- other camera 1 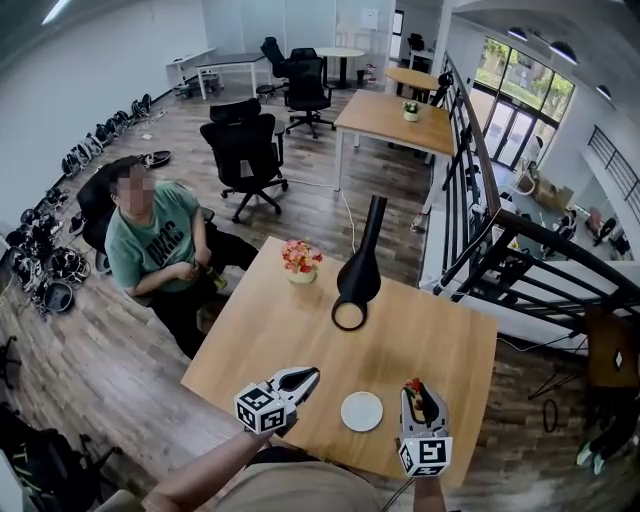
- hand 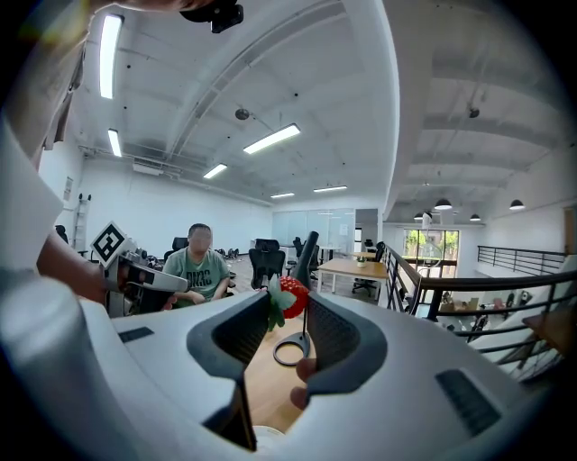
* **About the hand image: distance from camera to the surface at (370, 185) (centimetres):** 461
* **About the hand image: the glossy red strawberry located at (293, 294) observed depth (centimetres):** 10
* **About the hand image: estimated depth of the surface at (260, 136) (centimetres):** 302
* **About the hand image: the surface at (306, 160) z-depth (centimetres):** 417
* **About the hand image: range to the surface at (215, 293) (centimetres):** 103
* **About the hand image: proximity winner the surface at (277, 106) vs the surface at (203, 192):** surface at (277, 106)
